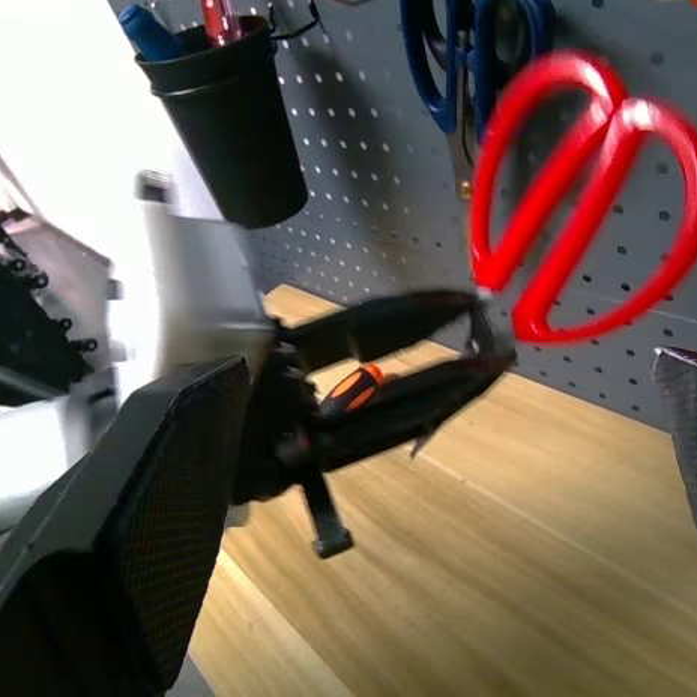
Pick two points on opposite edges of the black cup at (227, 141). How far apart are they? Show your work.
Real span: about 13.4 cm
Edges: (198, 27), (249, 228)
Apparent span = sqrt((249 - 198)^2 + (228 - 27)^2) = 207 px
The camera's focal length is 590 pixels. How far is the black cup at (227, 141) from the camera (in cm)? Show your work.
Distance from the camera = focal length * real span / apparent span = 590 * 13.4 / 207 = 38.2 cm
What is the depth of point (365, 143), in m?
0.42
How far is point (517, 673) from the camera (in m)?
0.29
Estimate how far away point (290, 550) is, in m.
0.40
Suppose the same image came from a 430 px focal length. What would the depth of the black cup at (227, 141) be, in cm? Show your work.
Distance from the camera = focal length * real span / apparent span = 430 * 13.4 / 207 = 27.8 cm
